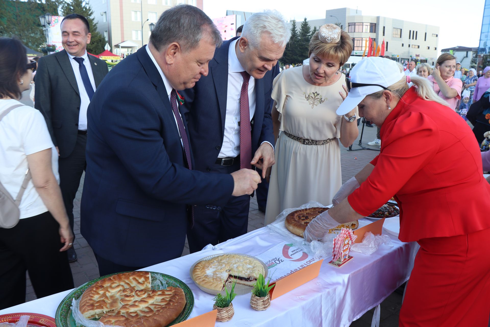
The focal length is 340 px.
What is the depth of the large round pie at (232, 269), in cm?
144.1
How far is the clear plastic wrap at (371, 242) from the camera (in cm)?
181.8
